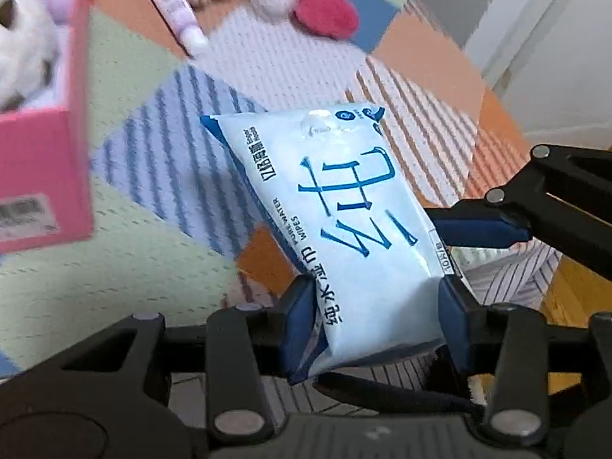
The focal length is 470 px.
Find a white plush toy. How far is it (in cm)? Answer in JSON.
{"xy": [3, 52], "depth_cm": 21.2}
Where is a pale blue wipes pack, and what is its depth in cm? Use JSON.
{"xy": [343, 228], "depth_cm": 16.4}
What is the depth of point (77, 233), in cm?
21.9
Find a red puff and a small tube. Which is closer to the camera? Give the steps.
Red puff: at (324, 11), depth ≈ 39.4 cm
Small tube: at (174, 4), depth ≈ 35.5 cm
Comparison: 35.5 < 39.4
Closer to the camera: small tube
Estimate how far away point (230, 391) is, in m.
0.067
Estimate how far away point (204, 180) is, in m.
0.287
